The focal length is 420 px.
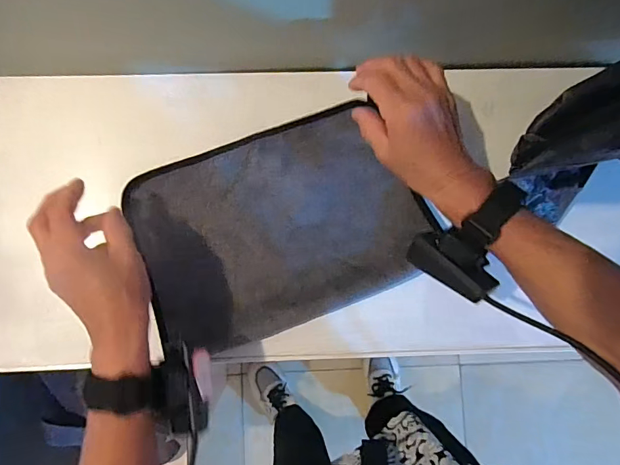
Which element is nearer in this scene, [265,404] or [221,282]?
[221,282]

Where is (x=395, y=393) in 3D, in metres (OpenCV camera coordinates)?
(0.206, 0.395, 1.062)

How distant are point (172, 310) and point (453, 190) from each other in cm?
27.7

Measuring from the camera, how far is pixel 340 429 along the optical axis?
3.521 feet

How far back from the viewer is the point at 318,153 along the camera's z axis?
1.429 ft

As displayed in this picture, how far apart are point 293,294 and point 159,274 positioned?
0.14 meters

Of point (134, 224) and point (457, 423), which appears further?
point (457, 423)

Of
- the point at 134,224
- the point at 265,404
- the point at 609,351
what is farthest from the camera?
the point at 265,404

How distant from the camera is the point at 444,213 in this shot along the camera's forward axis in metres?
0.34

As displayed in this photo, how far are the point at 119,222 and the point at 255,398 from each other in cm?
87.7

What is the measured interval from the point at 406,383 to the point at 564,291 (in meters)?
0.89

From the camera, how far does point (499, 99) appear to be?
47.0 cm

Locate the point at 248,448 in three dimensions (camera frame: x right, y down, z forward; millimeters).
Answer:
(-160, 552, 1089)

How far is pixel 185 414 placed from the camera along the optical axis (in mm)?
610

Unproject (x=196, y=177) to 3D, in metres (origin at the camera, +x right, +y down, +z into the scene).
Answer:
(-0.116, -0.056, 0.426)

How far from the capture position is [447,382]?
3.767 ft

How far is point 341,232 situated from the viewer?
1.433 feet

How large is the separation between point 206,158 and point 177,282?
129mm

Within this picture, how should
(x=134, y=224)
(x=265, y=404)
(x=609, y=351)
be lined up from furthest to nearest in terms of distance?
(x=265, y=404), (x=134, y=224), (x=609, y=351)

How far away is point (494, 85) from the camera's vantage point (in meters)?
0.47

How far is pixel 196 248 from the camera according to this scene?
0.42 meters

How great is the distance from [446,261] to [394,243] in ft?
0.30

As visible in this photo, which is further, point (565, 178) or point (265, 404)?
point (265, 404)
